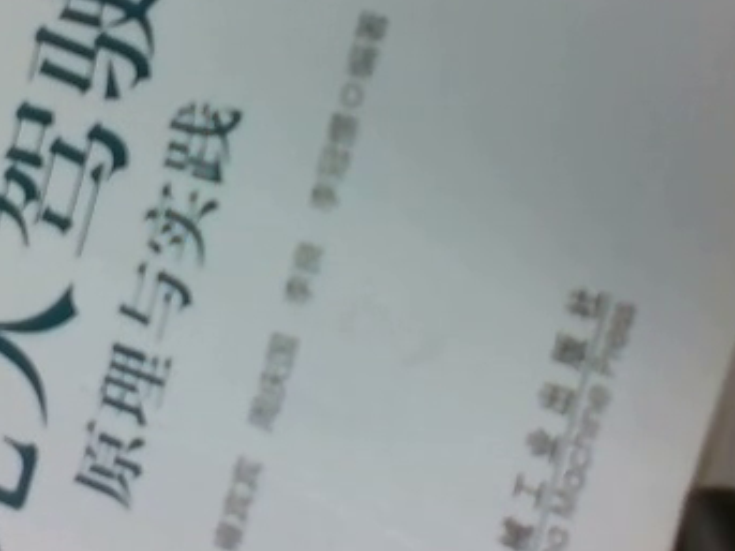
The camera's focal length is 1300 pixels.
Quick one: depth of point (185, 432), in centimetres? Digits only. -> 13.6
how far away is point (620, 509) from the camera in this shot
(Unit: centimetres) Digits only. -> 12.4
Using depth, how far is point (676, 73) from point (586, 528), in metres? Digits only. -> 0.043
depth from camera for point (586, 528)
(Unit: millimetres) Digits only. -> 124
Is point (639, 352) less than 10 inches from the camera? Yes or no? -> Yes.
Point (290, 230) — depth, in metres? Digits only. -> 0.132
